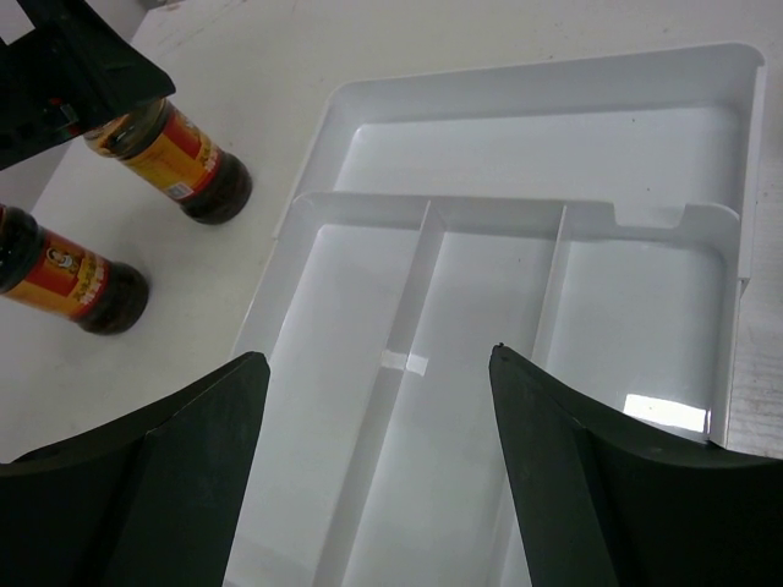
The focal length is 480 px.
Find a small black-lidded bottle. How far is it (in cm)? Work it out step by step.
Location: (50, 274)
Opposite edges: (45, 309), (78, 246)
Size in pixels = sqrt((78 - 45)^2 + (309 - 246)^2) = 71 px
Actual size ≈ 5.3 cm
Distance = focal length * actual size / size in pixels = 480 * 5.3 / 71 = 35.8 cm
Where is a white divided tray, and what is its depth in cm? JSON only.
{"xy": [556, 210], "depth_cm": 26.3}
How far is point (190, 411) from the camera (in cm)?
9.6
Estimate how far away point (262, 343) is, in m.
0.33
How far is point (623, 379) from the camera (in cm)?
24.0
